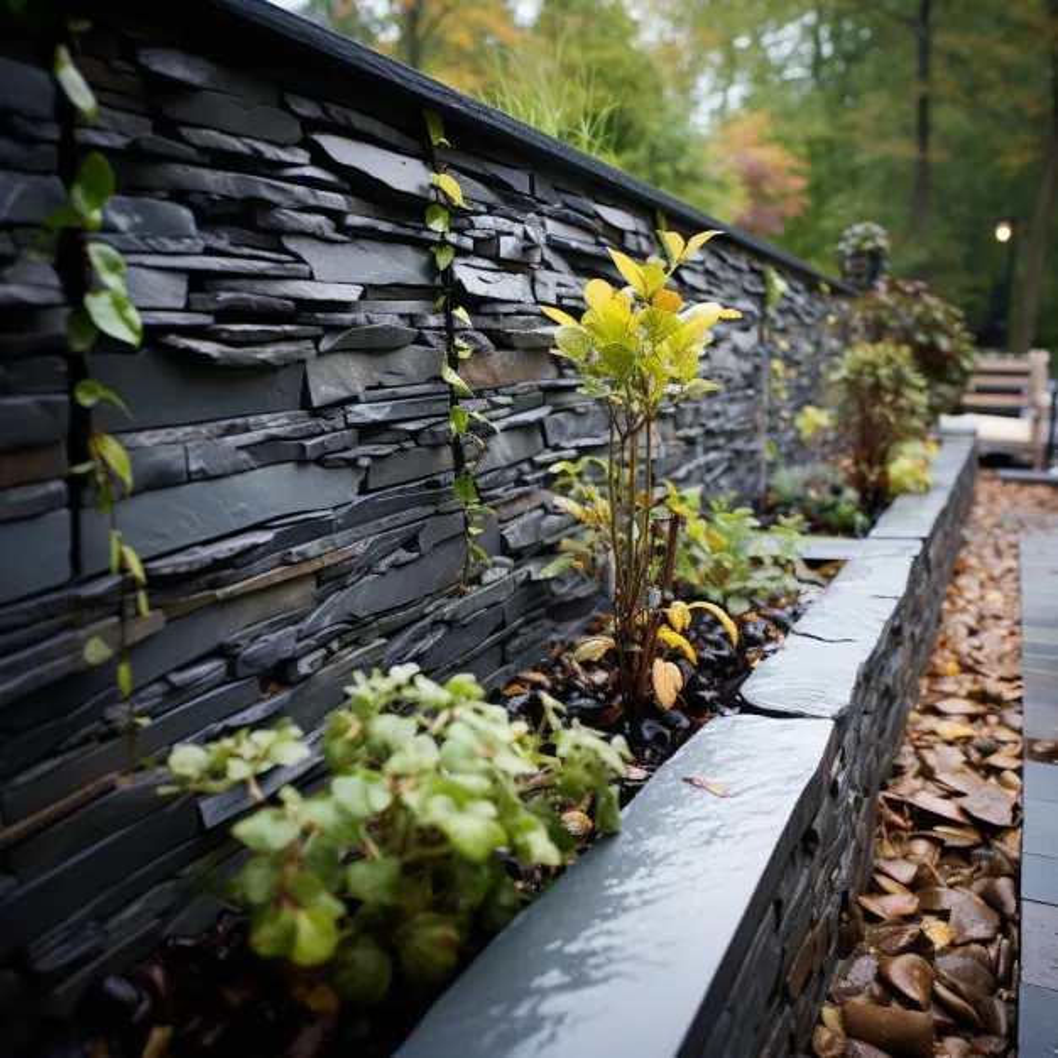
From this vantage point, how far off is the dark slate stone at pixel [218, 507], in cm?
about 137.3 cm
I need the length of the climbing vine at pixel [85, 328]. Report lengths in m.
about 0.729 m
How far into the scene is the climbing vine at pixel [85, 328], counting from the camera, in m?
about 1.204 m
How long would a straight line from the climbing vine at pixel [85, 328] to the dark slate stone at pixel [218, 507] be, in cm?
about 26.5 cm
